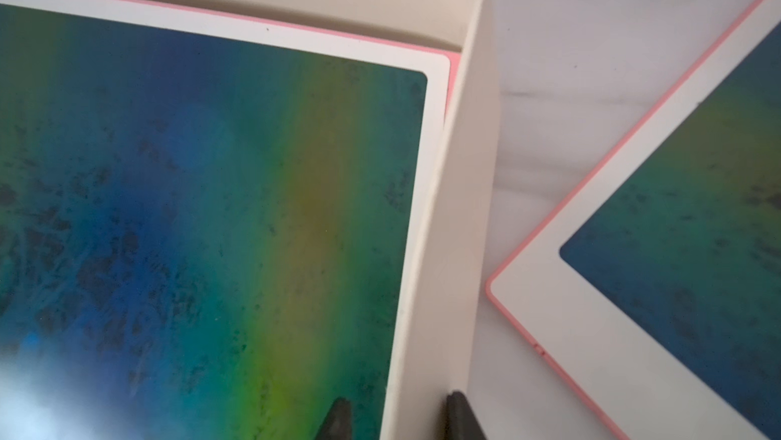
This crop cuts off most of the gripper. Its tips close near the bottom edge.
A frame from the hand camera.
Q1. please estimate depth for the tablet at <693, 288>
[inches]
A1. Approximately 4.2 inches.

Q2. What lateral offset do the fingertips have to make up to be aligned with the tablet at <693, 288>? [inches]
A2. Roughly 3.8 inches to the right.

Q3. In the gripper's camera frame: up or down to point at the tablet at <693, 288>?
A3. Up, in the camera frame.

